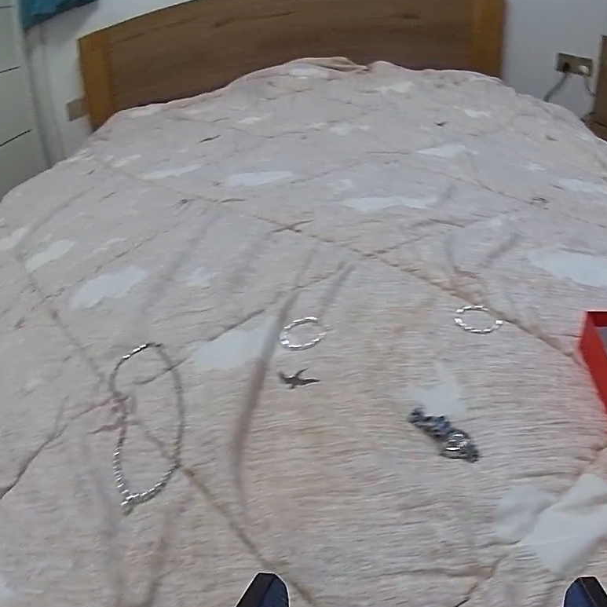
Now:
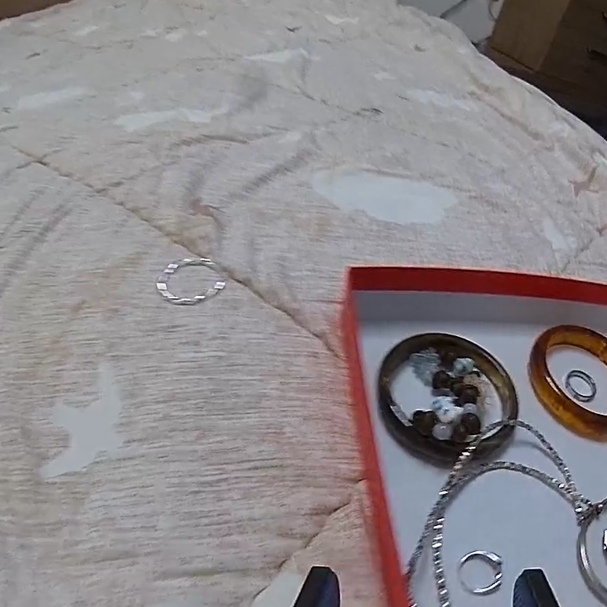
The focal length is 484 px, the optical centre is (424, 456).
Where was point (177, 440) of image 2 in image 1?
[503, 406]
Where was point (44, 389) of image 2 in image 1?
[395, 376]
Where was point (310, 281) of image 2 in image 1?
[554, 322]
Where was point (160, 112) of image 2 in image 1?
[381, 199]
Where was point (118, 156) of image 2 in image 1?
[370, 231]
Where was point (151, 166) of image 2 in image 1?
[403, 241]
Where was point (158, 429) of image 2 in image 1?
[489, 401]
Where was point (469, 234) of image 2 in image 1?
out of view
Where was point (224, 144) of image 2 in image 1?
[451, 228]
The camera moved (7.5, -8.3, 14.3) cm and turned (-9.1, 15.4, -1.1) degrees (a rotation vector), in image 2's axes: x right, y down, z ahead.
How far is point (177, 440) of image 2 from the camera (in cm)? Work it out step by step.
Match in image 1: (503, 406)
Lens distortion: too large to triangulate
Depth by eye ≈ 19.5 cm
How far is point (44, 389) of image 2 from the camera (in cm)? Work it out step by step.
Match in image 1: (395, 376)
Lens distortion: too large to triangulate
Depth by eye ≈ 18.4 cm
